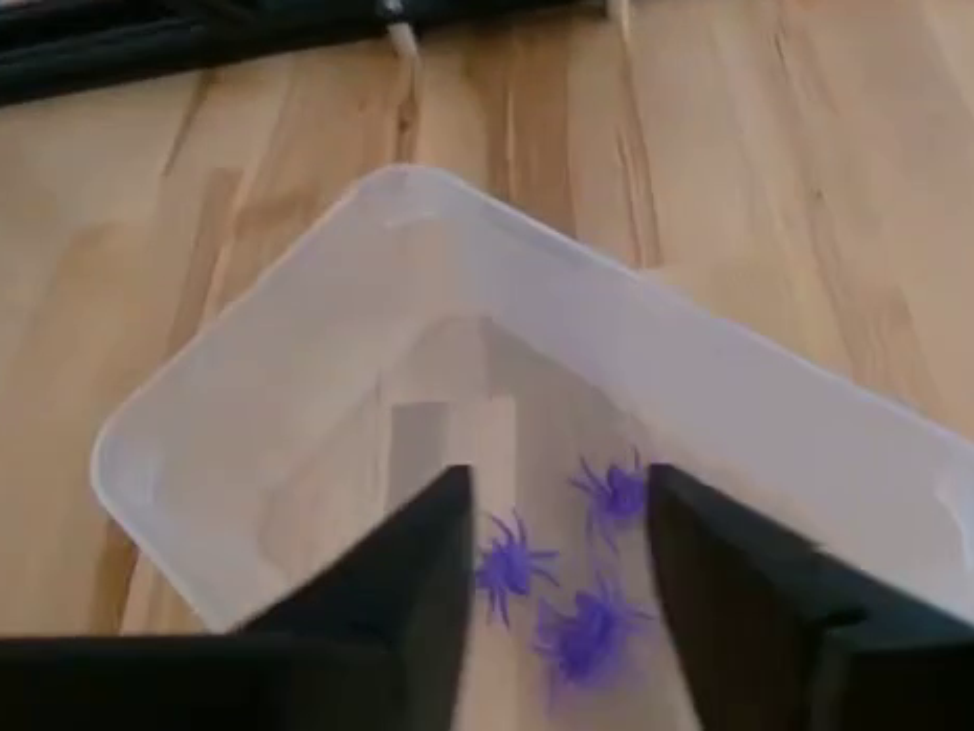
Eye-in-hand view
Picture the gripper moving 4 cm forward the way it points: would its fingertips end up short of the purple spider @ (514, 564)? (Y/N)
Y
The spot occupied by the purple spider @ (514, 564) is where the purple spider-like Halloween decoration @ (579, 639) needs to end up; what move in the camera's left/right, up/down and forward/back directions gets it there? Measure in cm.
2 cm left; 2 cm up; 1 cm forward
